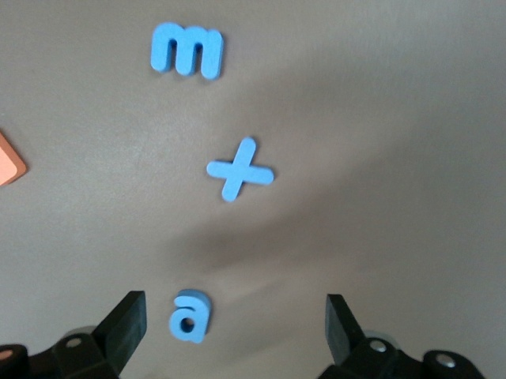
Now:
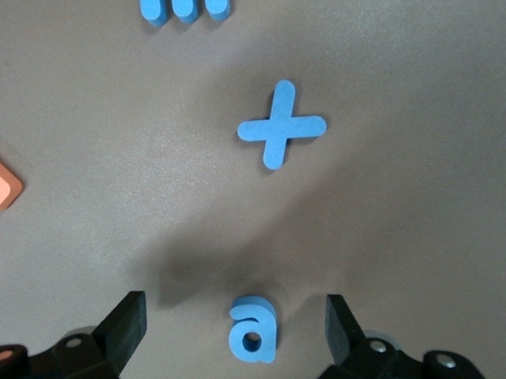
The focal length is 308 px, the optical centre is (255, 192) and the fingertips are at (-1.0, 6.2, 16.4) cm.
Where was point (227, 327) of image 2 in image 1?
[170, 310]
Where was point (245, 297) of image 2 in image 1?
[188, 290]
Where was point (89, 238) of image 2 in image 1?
[74, 220]
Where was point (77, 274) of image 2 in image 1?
[57, 247]
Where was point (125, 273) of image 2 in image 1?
[98, 254]
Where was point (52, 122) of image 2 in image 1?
[61, 124]
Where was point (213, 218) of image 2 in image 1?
[176, 226]
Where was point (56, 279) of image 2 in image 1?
[39, 247]
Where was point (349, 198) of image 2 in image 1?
[282, 233]
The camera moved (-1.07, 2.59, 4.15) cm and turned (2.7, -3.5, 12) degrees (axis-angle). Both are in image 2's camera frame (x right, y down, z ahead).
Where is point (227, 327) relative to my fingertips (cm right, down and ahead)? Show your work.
Match in image 1: (170, 310)
Lens distortion: small
Corrected for the turn = (170, 310) rotated by (-2.7, 3.5, -12) degrees = (216, 339)
Shift in y = 339 - 327 = 12 px
Pixels from centre = 339 - 192 = 147 px
Depth = (focal length · move down - pixels from centre · move ahead) / shift = (308 · 2.59 - 147 · 4.15) / 12 = (797.72 - 610.05) / 12 = 187.67 / 12 = 15.6 cm
Right of the camera = (x - centre x) · depth / focal length = (227 - 255) · 15.6 / 308 = -1.4 cm
Down from the camera = (y - centre y) · depth / focal length = (327 - 192) · 15.6 / 308 = 6.8 cm
Offset = (right, down, depth) - fingertips = (-1.4, 6.8, 15.6) - (-1.0, 6.2, 16.4) = (-0.4, 0.6, -0.8) cm
Between the fingers? yes
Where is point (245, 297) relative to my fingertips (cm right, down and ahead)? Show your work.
Match in image 1: (188, 290)
Lens distortion: small
Corrected for the turn = (188, 290) rotated by (-2.7, 3.5, -12) degrees = (230, 315)
Shift in y = 315 - 297 = 18 px
Pixels from centre = 315 - 192 = 123 px
Depth = (focal length · move down - pixels from centre · move ahead) / shift = (308 · 2.59 - 123 · 4.15) / 18 = (797.72 - 510.45) / 18 = 287.27 / 18 = 16.0 cm
Right of the camera = (x - centre x) · depth / focal length = (245 - 255) · 16.0 / 308 = -0.5 cm
Down from the camera = (y - centre y) · depth / focal length = (297 - 192) · 16.0 / 308 = 5.5 cm
Offset = (right, down, depth) - fingertips = (-0.5, 5.5, 16.0) - (-1.0, 6.2, 16.4) = (0.5, -0.7, -0.4) cm
Between the fingers? yes
